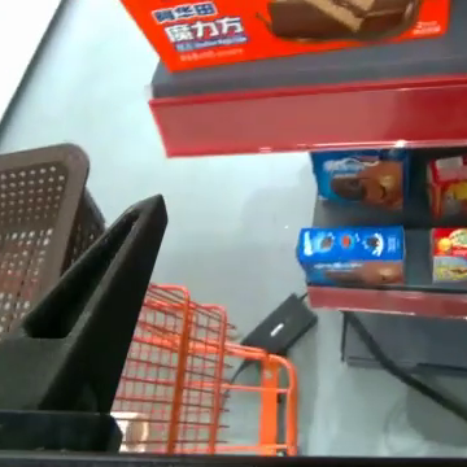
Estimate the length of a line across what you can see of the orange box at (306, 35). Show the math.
Actual span ≈ 16.9 cm
Edge pixels: (145, 35), (439, 35)
Apparent span = 439 - 145 = 294 px
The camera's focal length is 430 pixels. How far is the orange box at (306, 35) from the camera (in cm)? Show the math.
Depth = focal length · actual span / apparent span = 430 · 16.9 / 294 = 24.7 cm
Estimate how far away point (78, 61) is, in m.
1.679
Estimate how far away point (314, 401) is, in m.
0.933
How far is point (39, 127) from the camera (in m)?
1.561
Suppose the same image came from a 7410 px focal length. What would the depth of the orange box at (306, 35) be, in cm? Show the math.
Depth = focal length · actual span / apparent span = 7410 · 16.9 / 294 = 425.9 cm
